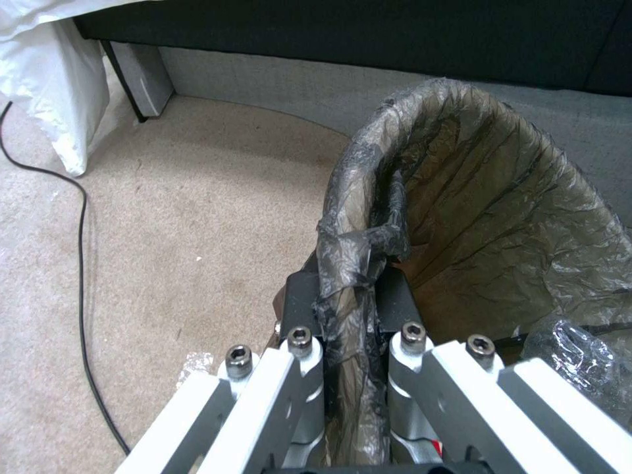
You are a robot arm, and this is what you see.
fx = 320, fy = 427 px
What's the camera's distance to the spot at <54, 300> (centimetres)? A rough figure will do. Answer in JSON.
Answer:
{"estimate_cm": 62}
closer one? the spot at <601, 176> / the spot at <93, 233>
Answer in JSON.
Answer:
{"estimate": "spot at <601, 176>"}
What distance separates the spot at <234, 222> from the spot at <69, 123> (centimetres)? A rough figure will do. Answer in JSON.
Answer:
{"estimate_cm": 44}
